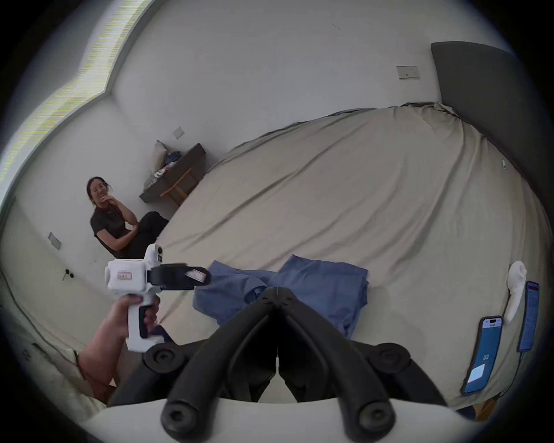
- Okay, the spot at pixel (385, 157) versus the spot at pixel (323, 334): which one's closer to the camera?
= spot at pixel (323, 334)
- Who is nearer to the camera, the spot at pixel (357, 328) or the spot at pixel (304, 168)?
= spot at pixel (357, 328)
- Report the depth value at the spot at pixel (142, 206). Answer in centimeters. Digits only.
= 176.9
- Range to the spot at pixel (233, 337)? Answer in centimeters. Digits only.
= 5.8
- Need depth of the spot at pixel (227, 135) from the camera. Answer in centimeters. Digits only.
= 141.2
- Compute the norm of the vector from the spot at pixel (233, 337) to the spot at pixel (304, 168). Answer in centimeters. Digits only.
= 65.4
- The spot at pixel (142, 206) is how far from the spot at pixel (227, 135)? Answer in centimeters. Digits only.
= 154.6
